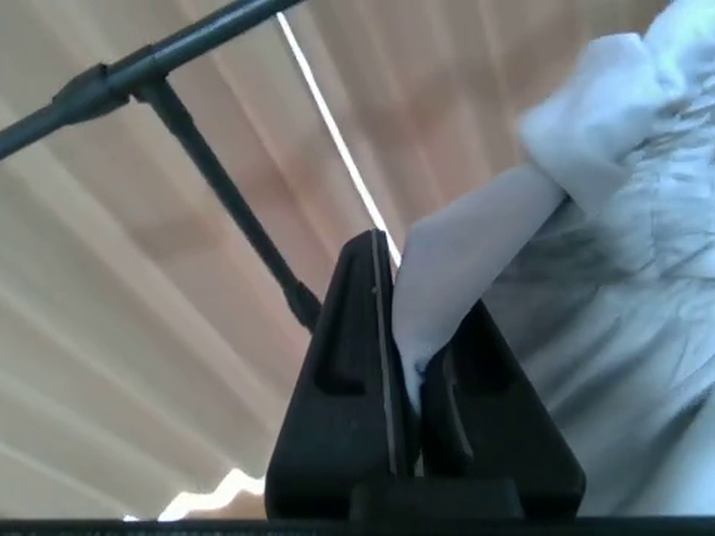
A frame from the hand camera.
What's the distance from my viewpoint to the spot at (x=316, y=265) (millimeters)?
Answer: Approx. 779 mm
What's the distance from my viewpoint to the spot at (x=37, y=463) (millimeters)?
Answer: Approx. 1048 mm
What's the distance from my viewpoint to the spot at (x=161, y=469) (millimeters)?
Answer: Approx. 1123 mm
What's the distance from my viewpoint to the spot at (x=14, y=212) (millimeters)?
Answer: Approx. 660 mm
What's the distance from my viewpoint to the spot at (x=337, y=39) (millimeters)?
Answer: Approx. 560 mm
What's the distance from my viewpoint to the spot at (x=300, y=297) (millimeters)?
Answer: Approx. 513 mm
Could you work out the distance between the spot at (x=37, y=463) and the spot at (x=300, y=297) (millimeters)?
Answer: Approx. 927 mm
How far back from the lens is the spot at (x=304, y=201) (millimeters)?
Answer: Approx. 697 mm
